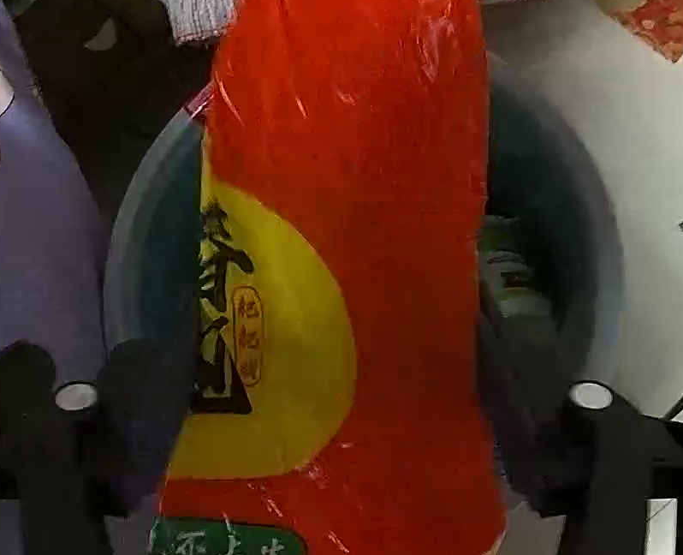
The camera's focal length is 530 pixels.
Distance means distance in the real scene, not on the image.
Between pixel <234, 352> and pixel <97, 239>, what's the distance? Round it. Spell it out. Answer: twenty centimetres
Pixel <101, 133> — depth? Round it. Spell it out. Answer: sixty centimetres
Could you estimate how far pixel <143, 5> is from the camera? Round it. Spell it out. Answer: fifty-five centimetres
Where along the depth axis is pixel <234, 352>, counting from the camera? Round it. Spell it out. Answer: eleven centimetres
